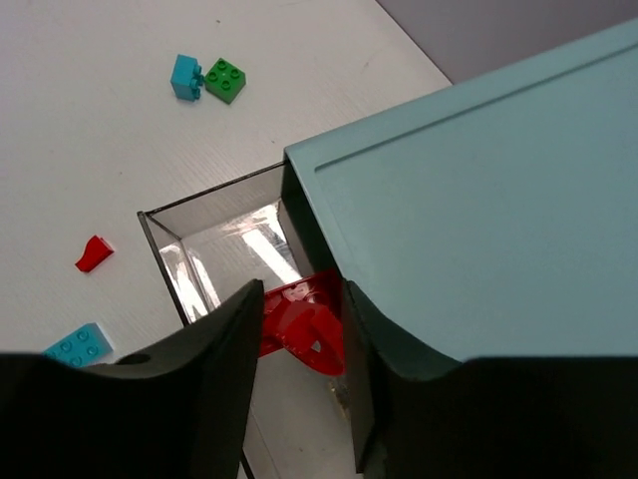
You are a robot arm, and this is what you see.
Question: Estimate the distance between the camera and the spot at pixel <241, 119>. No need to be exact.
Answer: 42 cm

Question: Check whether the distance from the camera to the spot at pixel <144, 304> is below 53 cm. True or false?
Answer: true

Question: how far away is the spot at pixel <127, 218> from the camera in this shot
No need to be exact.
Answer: 39 cm

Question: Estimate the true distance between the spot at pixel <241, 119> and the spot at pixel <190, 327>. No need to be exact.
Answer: 36 cm

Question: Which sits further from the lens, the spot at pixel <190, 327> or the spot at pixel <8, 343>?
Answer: the spot at pixel <8, 343>

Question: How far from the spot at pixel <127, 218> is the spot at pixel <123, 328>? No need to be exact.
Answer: 11 cm

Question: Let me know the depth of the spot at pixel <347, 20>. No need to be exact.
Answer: 46 cm

